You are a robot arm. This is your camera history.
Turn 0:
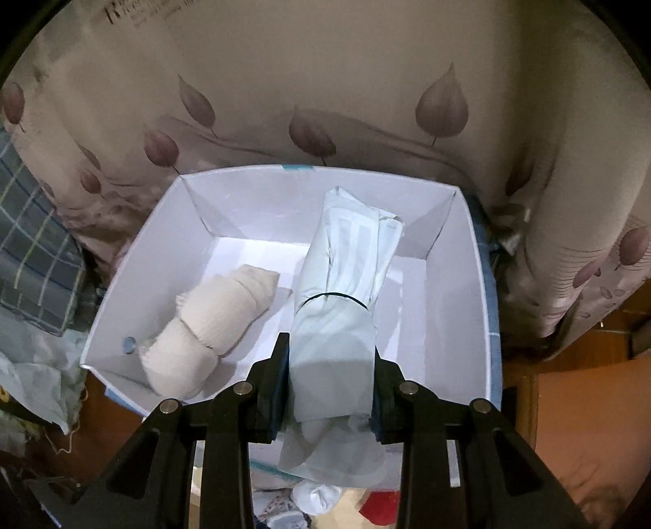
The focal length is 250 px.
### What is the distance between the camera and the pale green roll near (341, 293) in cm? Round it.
11 cm.

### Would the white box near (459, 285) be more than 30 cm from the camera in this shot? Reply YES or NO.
NO.

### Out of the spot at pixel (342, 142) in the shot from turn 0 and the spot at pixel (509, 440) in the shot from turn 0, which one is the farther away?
The spot at pixel (342, 142) in the shot from turn 0.

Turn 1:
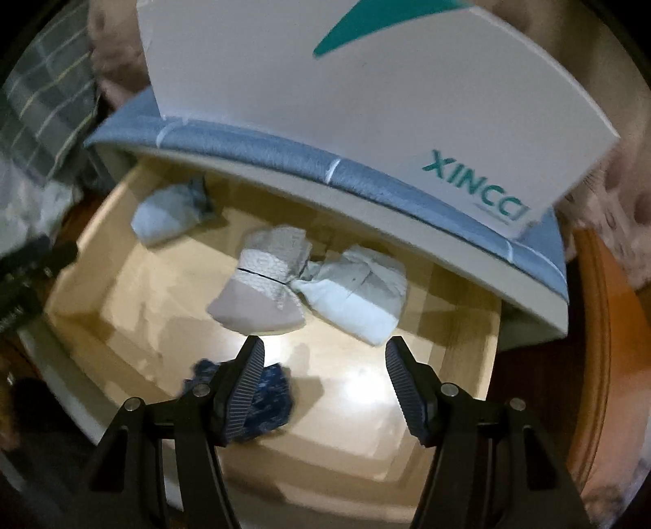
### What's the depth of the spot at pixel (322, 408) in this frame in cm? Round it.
21 cm.

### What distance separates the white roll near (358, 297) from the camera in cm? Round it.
22 cm.

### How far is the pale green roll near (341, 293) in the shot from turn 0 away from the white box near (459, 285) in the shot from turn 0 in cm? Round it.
12 cm.

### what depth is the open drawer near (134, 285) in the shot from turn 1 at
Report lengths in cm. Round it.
23 cm.

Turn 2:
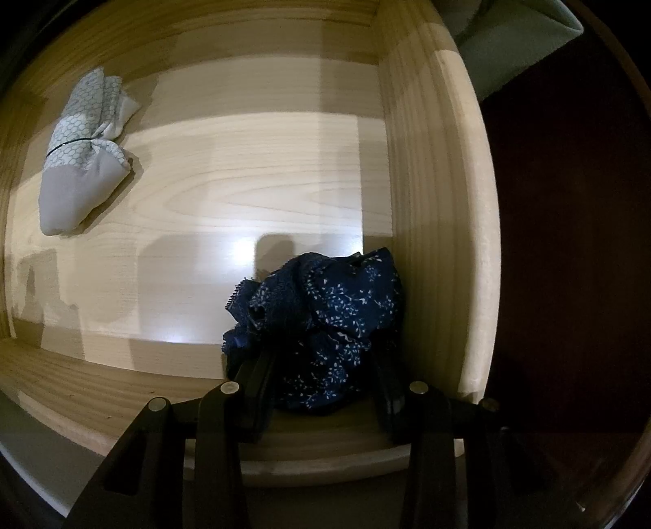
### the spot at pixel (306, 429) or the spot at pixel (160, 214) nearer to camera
The spot at pixel (306, 429).

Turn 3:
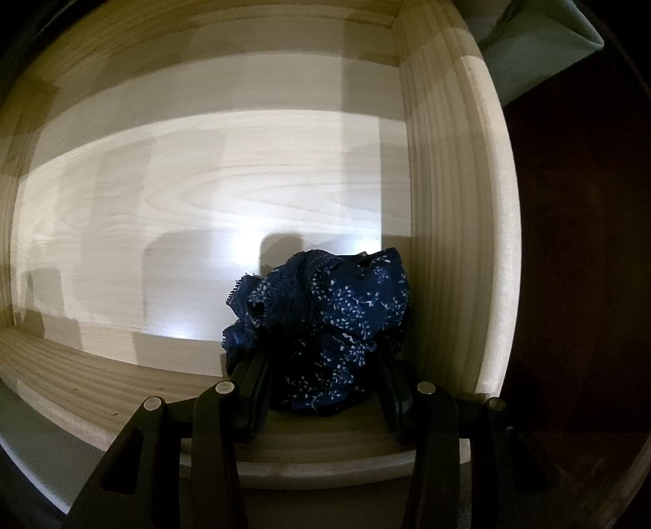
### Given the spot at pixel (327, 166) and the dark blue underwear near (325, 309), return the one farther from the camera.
The spot at pixel (327, 166).

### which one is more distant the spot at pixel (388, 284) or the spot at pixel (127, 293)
The spot at pixel (127, 293).

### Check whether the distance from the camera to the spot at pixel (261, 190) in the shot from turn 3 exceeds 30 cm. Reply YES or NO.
NO.

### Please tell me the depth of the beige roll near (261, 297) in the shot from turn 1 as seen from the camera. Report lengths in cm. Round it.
21 cm.

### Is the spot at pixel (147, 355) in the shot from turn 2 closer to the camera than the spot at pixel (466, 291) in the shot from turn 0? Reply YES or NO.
YES.

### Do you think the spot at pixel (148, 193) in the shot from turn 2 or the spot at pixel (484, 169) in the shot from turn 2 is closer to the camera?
The spot at pixel (484, 169) in the shot from turn 2.

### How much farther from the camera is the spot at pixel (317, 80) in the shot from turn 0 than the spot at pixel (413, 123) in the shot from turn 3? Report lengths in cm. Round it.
5 cm.

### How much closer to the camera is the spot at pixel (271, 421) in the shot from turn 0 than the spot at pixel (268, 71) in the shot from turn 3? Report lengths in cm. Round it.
6 cm.

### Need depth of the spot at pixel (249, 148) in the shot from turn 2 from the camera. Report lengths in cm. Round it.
12 cm.

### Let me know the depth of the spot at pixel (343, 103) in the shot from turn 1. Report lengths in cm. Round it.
10 cm.

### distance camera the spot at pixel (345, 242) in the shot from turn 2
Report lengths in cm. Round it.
13 cm.

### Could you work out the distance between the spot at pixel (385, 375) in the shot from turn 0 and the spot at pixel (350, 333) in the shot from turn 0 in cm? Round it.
2 cm.

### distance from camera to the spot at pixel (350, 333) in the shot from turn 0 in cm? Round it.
9 cm.

